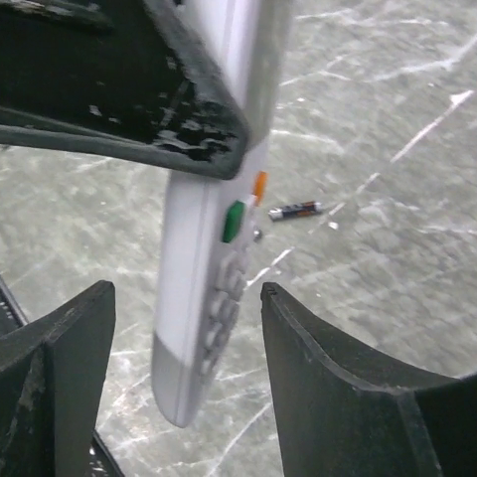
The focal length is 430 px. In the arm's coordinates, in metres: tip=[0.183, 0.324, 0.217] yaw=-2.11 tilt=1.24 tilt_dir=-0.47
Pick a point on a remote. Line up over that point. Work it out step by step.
Remote: at (241, 29)
Spot straight below the gripper: (245, 352)
Offset right in the image ≈ 0.030 m
Offset up in the image ≈ 0.030 m
Image right, in the arm's axes = (cos(yaw), sin(yaw)) = (cos(-2.11), sin(-2.11)) = (-0.513, -0.858)
Image up, in the arm's axes = (-sin(yaw), cos(yaw)) = (0.858, -0.513)
Move = offset right · image right + offset up · image up = 0.030 · (-0.513, -0.858) + 0.030 · (0.858, -0.513) = (0.010, -0.041) m
Goal = tip + move = (0.183, 0.324) + (0.010, -0.041) = (0.193, 0.283) m
Distance to move = √(0.010² + (-0.041)²) = 0.042 m
Lined up to begin with (within 0.02 m)? 0.042 ≥ 0.02, so no
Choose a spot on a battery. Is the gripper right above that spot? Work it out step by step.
Battery: at (294, 211)
Spot straight below the gripper: (245, 352)
Offset right in the image ≈ 0.046 m
Offset up in the image ≈ 0.114 m
Image right, in the arm's axes = (cos(yaw), sin(yaw)) = (cos(-2.11), sin(-2.11)) = (-0.513, -0.858)
Image up, in the arm's axes = (-sin(yaw), cos(yaw)) = (0.858, -0.513)
Move = offset right · image right + offset up · image up = 0.046 · (-0.513, -0.858) + 0.114 · (0.858, -0.513) = (0.074, -0.098) m
Goal = tip + move = (0.183, 0.324) + (0.074, -0.098) = (0.257, 0.226) m
Distance to move = √(0.074² + (-0.098)²) = 0.123 m
Lined up (within 0.02 m)? 0.123 ≥ 0.02, so no
